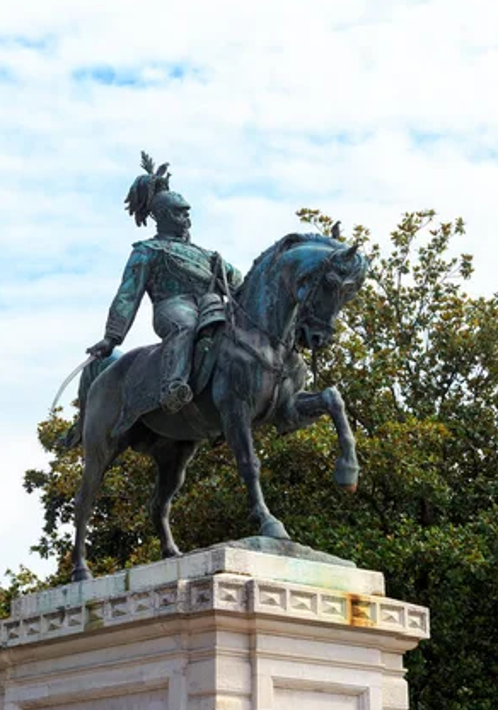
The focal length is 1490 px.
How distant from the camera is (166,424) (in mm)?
11863

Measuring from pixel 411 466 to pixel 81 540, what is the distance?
1164 cm

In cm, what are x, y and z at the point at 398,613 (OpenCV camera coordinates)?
(111, 191, 1106)

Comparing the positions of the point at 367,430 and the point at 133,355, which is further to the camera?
the point at 367,430

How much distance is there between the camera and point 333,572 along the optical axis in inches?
428

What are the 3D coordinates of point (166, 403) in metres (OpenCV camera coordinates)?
(-0.63, 0.37, 11.23)

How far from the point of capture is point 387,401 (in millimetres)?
25108

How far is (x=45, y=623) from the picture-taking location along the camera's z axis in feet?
37.0

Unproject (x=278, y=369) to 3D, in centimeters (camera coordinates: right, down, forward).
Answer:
(23, 11, 1127)

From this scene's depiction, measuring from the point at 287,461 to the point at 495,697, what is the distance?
4823mm

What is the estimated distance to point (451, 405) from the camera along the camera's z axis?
2595cm

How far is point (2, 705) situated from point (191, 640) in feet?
7.76

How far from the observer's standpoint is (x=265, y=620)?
10125mm

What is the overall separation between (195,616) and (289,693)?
87 centimetres

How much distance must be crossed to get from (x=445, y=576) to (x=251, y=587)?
41.3ft

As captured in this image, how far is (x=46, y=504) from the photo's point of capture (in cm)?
2863

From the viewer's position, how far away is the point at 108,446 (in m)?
12.2

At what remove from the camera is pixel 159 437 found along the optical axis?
12.4 metres

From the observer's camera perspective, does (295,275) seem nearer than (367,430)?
Yes

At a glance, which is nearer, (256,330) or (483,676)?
(256,330)

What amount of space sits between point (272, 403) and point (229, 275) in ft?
4.81
